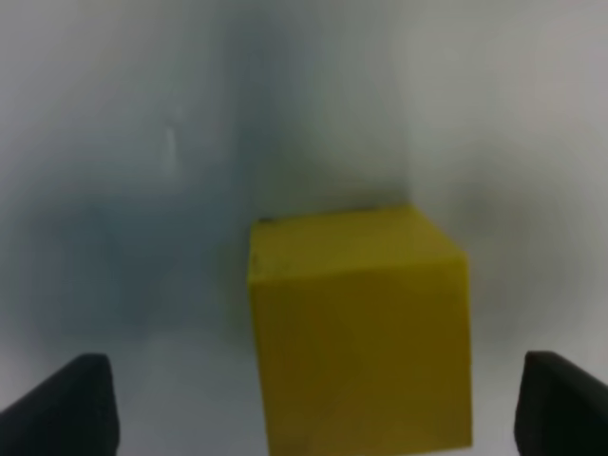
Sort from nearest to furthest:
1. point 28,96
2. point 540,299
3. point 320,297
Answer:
point 320,297 < point 28,96 < point 540,299

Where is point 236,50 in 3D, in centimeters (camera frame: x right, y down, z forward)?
(-1.7, -4.5, 14.9)

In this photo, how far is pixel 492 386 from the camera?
0.177m

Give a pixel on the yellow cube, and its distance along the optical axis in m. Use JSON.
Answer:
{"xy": [361, 328], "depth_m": 0.121}

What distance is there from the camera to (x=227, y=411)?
0.174 m

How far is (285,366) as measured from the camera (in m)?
0.122

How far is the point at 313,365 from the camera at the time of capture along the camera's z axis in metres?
0.122

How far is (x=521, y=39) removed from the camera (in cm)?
15.2

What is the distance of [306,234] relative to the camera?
0.145 meters

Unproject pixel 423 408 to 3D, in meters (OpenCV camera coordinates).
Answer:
(0.026, 0.040, 0.126)

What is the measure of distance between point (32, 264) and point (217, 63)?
7.5cm

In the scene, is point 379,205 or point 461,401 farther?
point 379,205

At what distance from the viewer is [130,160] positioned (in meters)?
0.154

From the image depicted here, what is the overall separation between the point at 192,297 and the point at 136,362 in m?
0.026

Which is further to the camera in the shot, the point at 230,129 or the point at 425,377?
the point at 230,129

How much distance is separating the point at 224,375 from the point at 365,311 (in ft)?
0.223

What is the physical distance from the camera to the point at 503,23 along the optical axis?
5.92 inches

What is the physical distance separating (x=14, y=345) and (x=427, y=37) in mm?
141
